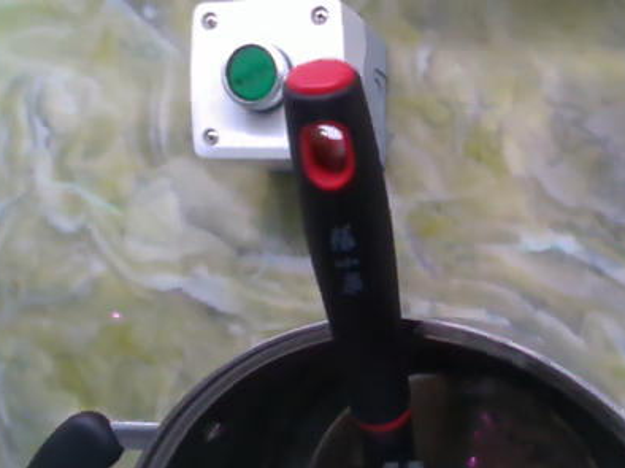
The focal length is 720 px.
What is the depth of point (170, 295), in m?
0.417
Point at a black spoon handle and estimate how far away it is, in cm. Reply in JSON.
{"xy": [335, 153], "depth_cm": 18.4}
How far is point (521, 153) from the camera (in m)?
0.366
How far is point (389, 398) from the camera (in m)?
0.245
